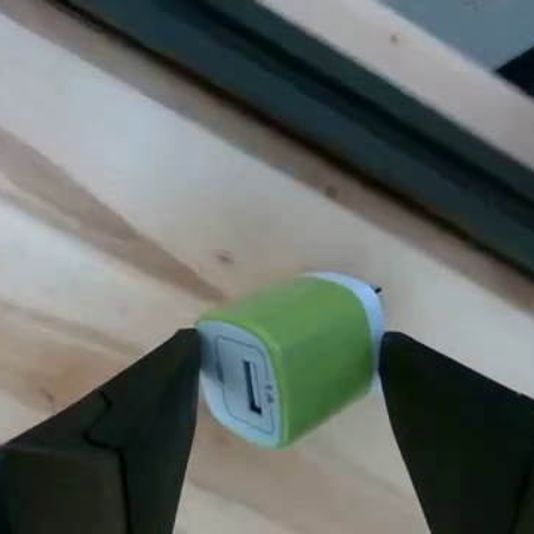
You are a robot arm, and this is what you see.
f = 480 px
Along the image's vertical axis, the black frame rail seen at [395, 141] is displaced from the small green block seen at [291, 377] in this direction: up.
Taking the small green block seen at [291, 377] as reference, the black frame rail seen at [395, 141] appears on the right side in the photo.
